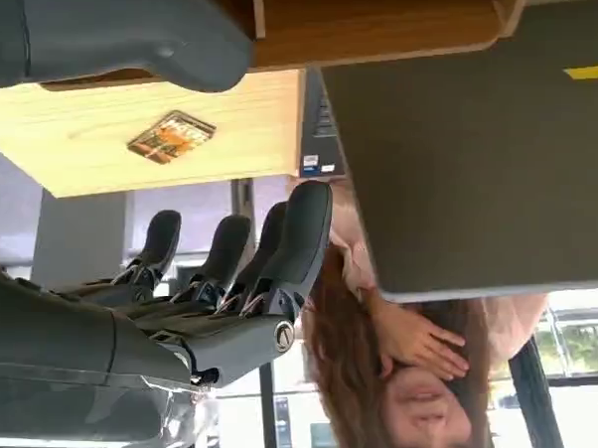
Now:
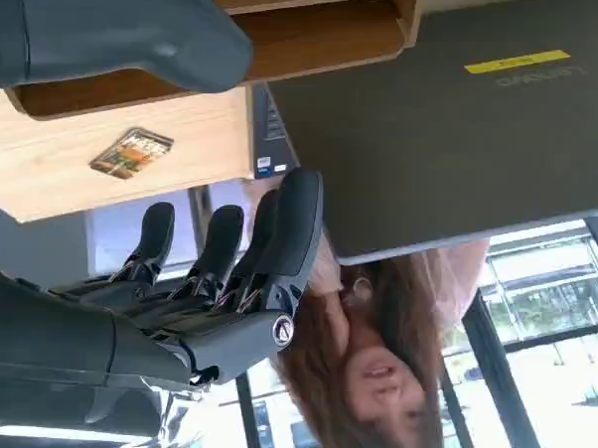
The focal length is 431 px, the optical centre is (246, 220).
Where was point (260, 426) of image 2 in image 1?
[279, 422]
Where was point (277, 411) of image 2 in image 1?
[298, 410]
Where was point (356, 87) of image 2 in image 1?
[426, 85]
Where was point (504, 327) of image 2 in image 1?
[549, 358]
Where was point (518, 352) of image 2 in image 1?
[562, 387]
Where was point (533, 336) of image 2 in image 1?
[582, 373]
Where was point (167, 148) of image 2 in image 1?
[208, 135]
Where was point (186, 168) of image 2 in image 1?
[227, 158]
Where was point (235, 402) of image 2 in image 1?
[255, 397]
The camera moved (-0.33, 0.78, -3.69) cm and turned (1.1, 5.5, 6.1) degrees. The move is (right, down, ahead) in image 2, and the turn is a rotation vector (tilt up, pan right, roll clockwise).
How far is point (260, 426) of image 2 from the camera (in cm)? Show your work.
Same point in image 1: (279, 422)
Lens distortion: small
Without the rotation = (279, 422) rotated by (-1.1, -5.5, -6.1) degrees = (260, 429)
Shift in y = 429 - 426 = 3 px, too small to triangulate
Depth ≈ 330.2 cm
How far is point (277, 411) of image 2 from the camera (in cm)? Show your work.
Same point in image 1: (298, 410)
Lens distortion: small
Without the rotation = (298, 410) rotated by (-1.1, -5.5, -6.1) degrees = (277, 414)
Shift in y = 414 - 411 = 3 px, too small to triangulate
Depth ≈ 334.5 cm
